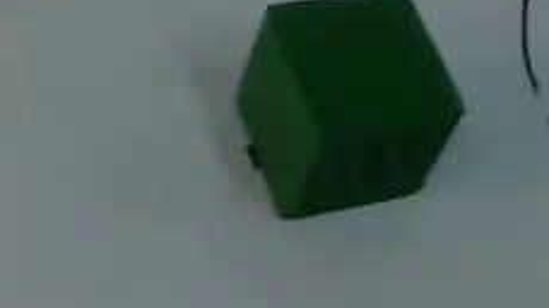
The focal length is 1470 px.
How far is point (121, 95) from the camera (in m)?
0.479
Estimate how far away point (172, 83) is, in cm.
48.6
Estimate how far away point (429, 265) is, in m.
0.466
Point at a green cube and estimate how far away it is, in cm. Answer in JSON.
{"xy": [350, 109], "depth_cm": 42.8}
